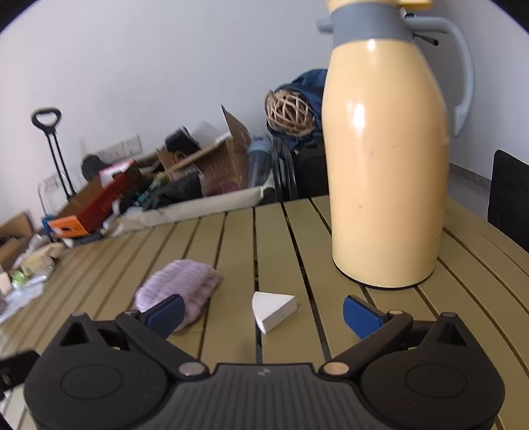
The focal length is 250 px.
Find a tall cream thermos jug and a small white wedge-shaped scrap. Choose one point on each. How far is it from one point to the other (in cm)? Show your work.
Tall cream thermos jug: at (385, 159), depth ≈ 18.0 cm
Small white wedge-shaped scrap: at (273, 310), depth ≈ 22.3 cm
Gap across the image ≈ 16.2 cm
Depth gap = 22.3 − 18.0 = 4.3 cm
Straight-line distance = √(gap across the image² + depth gap²) = √(16.2² + 4.3²) = 16.8 cm
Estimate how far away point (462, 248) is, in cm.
26.1
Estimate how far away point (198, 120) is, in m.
0.927
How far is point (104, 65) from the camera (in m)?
0.735
